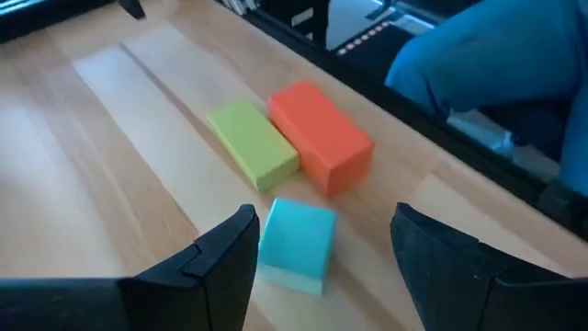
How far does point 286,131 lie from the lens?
6.76 inches

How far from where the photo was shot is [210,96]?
224mm

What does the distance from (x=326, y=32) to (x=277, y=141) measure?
445 millimetres

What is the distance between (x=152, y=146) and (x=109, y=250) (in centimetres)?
7.0

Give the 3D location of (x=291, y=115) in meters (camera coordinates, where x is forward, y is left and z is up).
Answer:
(0.166, 0.003, 0.029)

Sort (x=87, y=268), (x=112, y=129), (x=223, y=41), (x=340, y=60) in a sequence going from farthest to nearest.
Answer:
1. (x=223, y=41)
2. (x=340, y=60)
3. (x=112, y=129)
4. (x=87, y=268)

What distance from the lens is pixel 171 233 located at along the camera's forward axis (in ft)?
0.528

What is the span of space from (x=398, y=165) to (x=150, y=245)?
0.150 m

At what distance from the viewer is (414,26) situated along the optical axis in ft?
5.839

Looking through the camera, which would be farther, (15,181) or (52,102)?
(52,102)

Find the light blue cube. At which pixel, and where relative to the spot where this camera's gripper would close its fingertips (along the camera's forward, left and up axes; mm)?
(296,244), offset (15, 10, -13)

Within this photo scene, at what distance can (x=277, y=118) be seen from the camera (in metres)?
0.176

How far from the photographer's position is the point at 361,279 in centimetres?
14.6

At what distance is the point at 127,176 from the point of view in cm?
18.3

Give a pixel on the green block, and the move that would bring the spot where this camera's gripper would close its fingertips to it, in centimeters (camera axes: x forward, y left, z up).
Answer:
(252, 143), offset (6.4, 3.6, 3.3)

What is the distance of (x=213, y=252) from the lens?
6.9cm

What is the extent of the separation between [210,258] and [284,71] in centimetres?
19.9

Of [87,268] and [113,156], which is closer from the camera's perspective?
[87,268]

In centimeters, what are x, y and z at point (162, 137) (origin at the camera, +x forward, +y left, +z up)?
(20.0, 9.1, 2.0)
